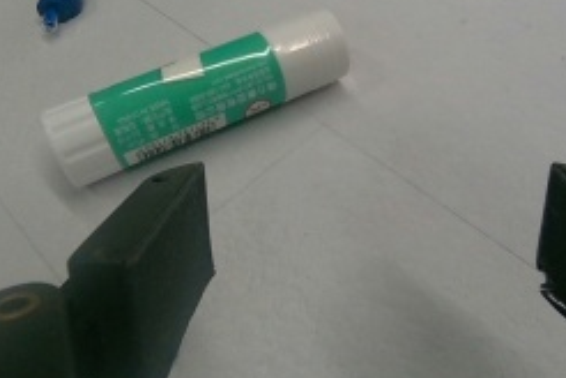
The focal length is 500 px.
How much jaw opening does the glue stick @ 118,127 require? Roughly is fine. Looks like 1 in.
camera to the glue stick @ 118,127 distance pls
Roughly is fine. Roughly 6 in from the viewpoint.
Figure out the length of the glue stick @ 118,127. Roughly is fine. Probably 4 in.
